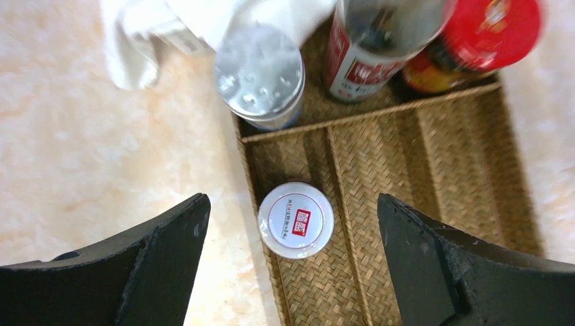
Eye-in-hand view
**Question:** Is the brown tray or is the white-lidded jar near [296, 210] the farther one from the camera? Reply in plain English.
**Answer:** the brown tray

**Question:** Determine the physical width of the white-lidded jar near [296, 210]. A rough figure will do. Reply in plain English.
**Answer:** Around 6 cm, I'd say.

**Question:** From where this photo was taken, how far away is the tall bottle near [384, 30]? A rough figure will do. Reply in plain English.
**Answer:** Estimated at 17 cm.

